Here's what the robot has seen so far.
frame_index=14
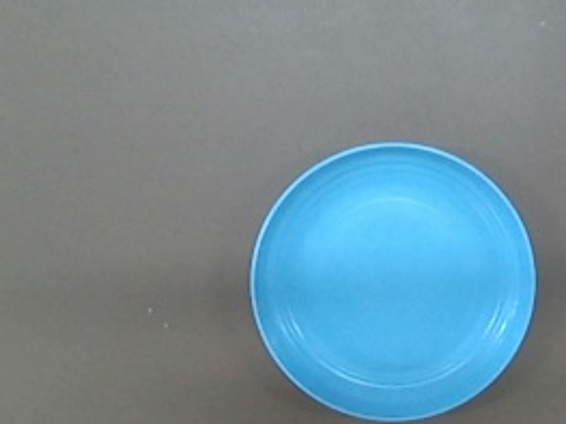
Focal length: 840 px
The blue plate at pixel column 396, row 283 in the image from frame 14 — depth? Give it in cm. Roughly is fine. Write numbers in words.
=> fifty-nine centimetres
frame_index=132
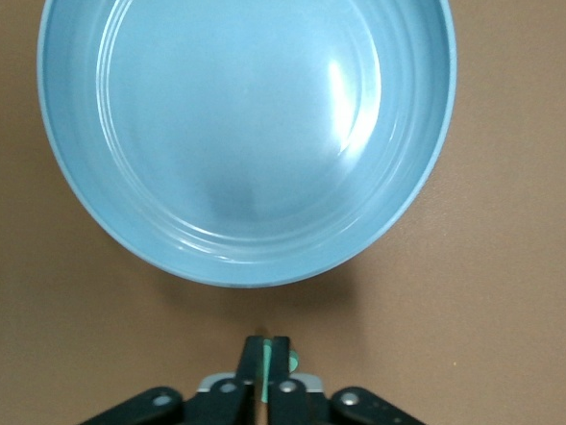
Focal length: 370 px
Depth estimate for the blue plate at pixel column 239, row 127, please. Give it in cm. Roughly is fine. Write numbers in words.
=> twenty centimetres
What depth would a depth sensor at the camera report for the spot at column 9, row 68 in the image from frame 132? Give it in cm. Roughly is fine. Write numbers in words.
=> twenty-one centimetres
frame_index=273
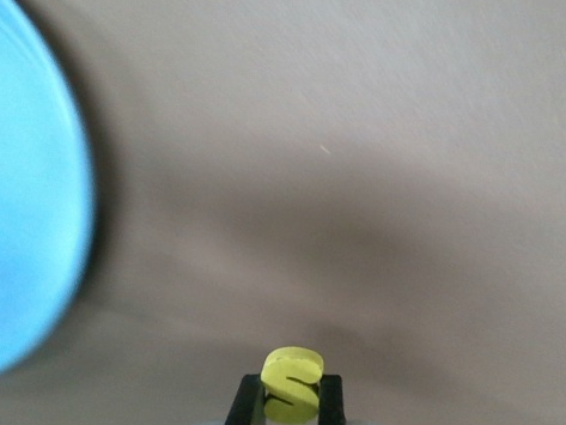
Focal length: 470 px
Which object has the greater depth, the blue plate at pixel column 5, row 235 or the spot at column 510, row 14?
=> the blue plate at pixel column 5, row 235
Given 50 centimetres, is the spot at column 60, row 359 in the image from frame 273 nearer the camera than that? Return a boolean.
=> true
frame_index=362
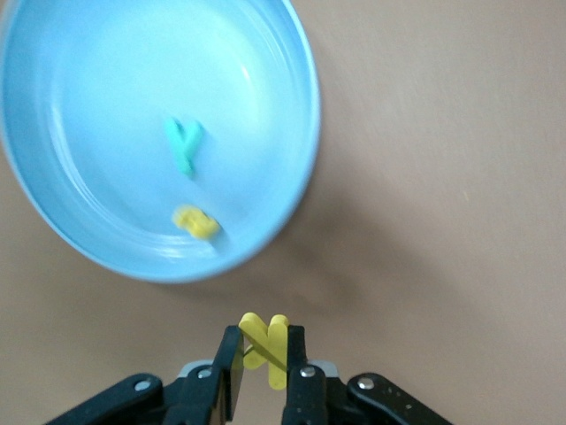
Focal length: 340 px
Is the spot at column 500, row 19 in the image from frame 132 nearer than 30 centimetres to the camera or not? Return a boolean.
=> true
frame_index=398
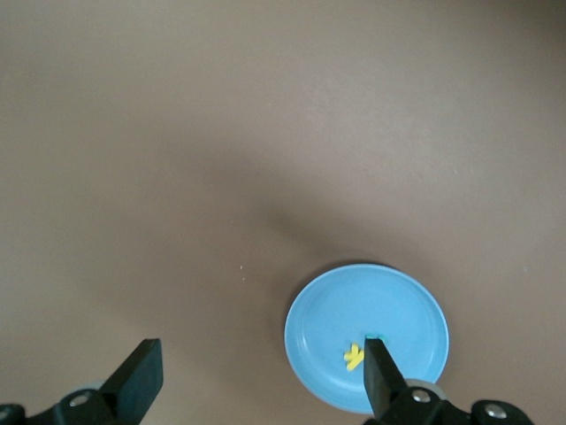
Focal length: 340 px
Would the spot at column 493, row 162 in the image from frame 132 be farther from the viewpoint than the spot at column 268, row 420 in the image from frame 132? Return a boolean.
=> true
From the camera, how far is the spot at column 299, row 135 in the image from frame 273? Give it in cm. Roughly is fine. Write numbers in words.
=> nineteen centimetres
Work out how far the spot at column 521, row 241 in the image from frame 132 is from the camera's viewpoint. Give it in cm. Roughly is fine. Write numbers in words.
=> nineteen centimetres
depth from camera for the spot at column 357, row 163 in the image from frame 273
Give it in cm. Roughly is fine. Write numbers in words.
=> nineteen centimetres
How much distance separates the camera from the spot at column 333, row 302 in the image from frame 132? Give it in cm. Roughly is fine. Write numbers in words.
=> twenty-one centimetres
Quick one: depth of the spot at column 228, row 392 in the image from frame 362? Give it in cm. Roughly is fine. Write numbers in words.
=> thirteen centimetres
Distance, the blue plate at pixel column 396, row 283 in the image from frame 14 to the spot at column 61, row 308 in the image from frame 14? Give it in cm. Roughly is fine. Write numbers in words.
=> twenty-five centimetres
